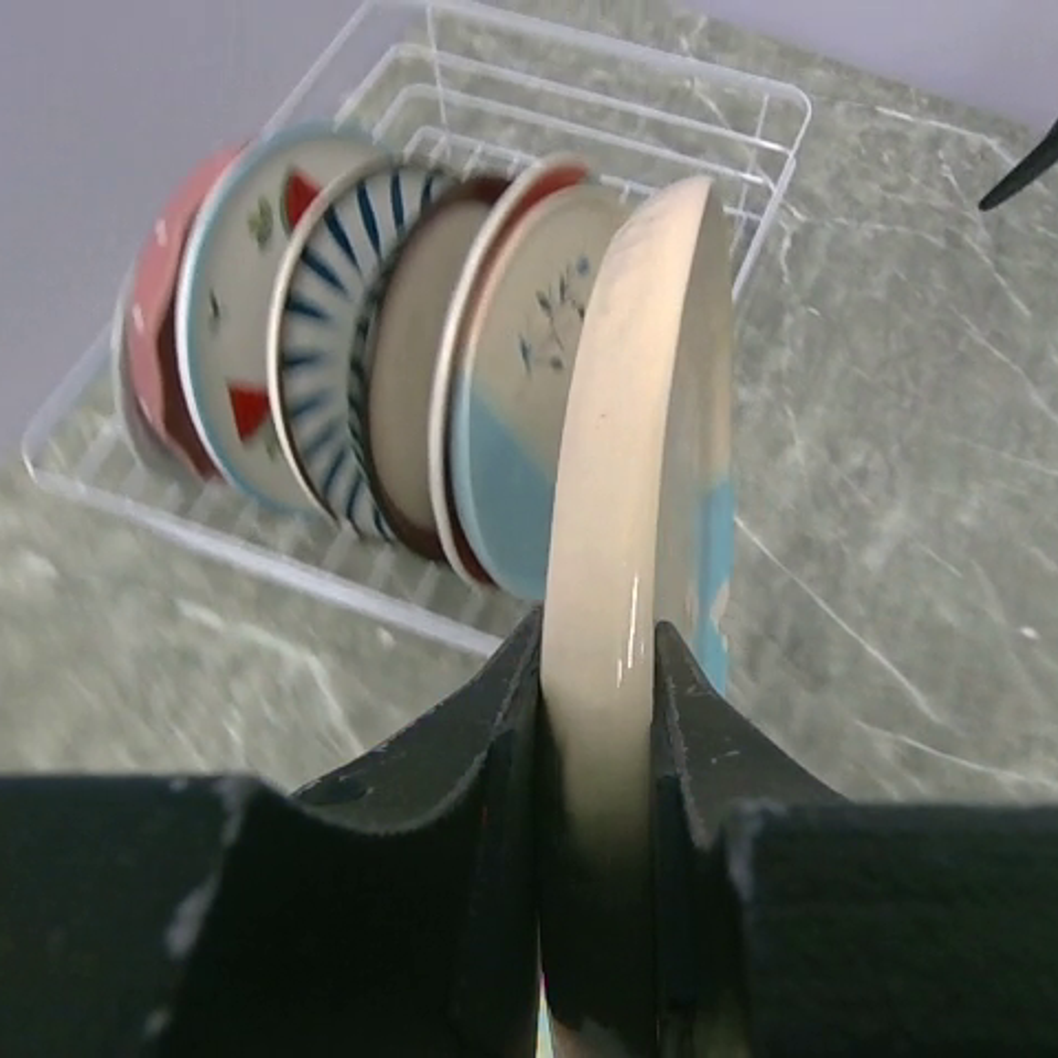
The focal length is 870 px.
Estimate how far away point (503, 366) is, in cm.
38.0
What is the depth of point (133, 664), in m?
0.498
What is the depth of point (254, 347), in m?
0.419
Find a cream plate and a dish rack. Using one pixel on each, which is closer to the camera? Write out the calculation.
Cream plate: pixel (256, 203), depth ≈ 40.9 cm
Dish rack: pixel (472, 87), depth ≈ 70.4 cm
Compare the depths: 40.9 < 70.4
Closer to the camera: cream plate
